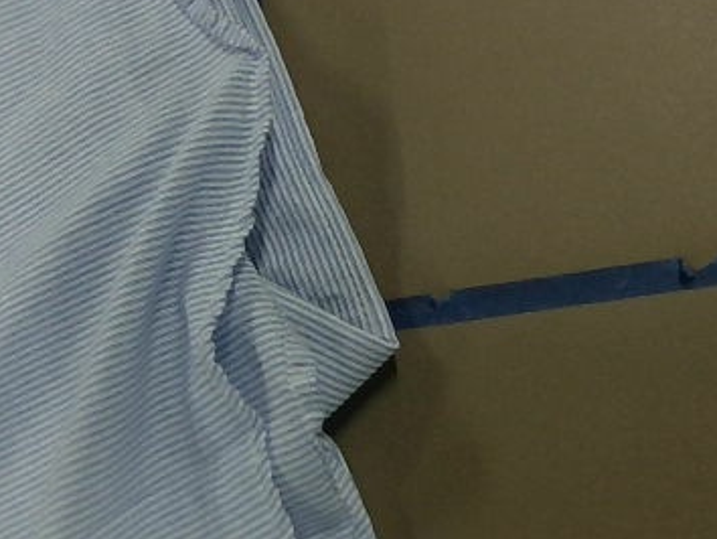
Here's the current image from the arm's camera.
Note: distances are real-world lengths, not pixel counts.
[request] Calculate the distance from the spot at (369, 375) to the spot at (681, 317).
[reply] 9.2 centimetres.
[request] If I'm looking through this camera, how far away is the spot at (337, 446)?
[reply] 28.0 centimetres.
[request] Give the depth of the spot at (369, 375) relative to the camera.
[reply] 27.8 centimetres.
